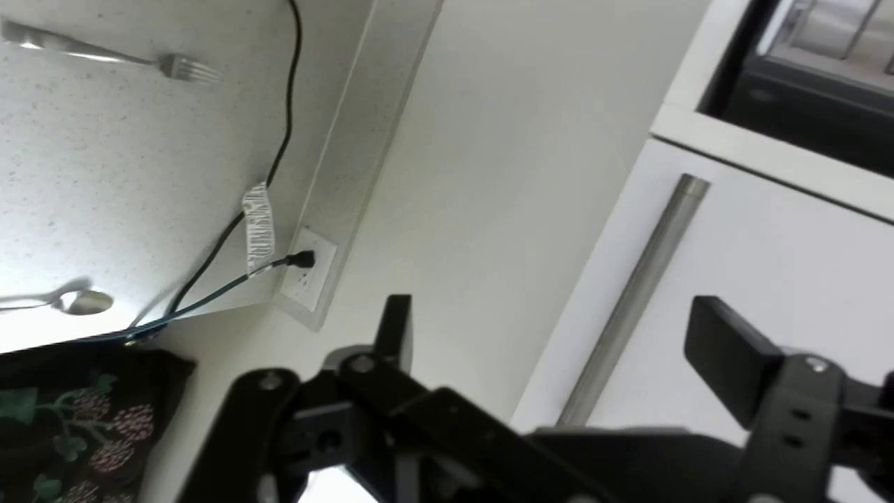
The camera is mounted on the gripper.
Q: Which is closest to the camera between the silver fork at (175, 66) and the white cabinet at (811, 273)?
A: white cabinet
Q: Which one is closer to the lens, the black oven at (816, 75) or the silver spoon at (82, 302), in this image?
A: black oven
